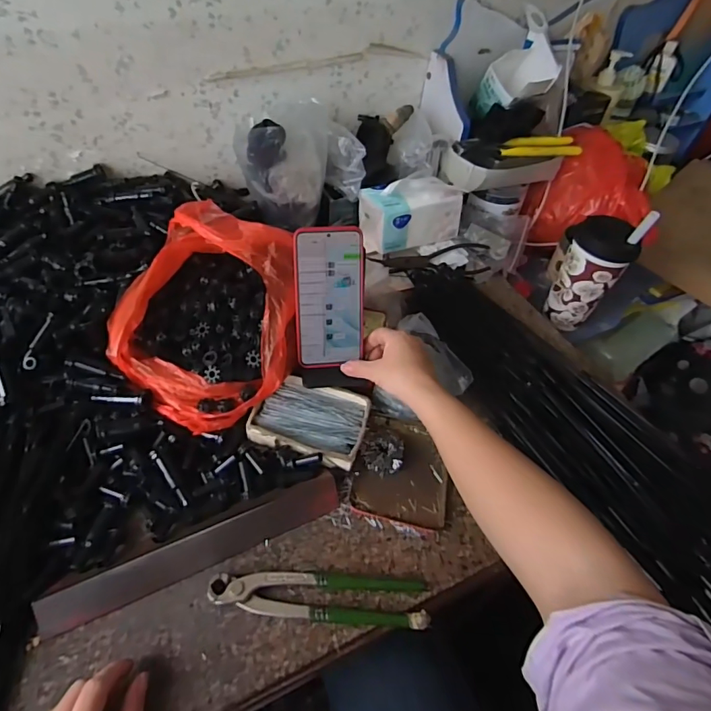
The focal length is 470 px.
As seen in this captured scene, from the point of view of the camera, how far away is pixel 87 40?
0.528 m

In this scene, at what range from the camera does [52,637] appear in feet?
1.410

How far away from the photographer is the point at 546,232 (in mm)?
826

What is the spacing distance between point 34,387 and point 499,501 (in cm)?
48.6

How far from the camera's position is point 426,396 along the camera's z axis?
47.1 centimetres

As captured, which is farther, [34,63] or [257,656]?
[34,63]

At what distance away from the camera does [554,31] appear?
2.467 ft

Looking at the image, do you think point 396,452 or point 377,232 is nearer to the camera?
point 396,452

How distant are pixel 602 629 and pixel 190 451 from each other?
0.389 m

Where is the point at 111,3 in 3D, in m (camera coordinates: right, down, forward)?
(-0.303, -0.438, 0.510)

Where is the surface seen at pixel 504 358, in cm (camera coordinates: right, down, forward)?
(19.3, -0.1, 62.6)

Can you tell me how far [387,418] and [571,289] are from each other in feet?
1.179

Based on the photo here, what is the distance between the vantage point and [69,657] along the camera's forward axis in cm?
42.7

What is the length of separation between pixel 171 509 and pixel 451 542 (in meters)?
0.290

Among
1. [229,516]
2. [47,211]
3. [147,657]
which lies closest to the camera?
[147,657]

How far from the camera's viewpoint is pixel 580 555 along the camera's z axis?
36.1 cm

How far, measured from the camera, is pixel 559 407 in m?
0.587

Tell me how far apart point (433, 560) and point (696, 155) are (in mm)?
1124

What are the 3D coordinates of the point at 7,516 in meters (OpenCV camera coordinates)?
(-0.321, 0.145, 0.436)

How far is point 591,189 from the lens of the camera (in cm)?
77.8

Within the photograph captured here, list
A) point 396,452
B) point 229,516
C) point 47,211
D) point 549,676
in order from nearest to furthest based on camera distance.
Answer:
point 549,676 < point 229,516 < point 396,452 < point 47,211

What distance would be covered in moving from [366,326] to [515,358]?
198 mm

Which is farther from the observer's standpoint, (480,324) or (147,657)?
(480,324)
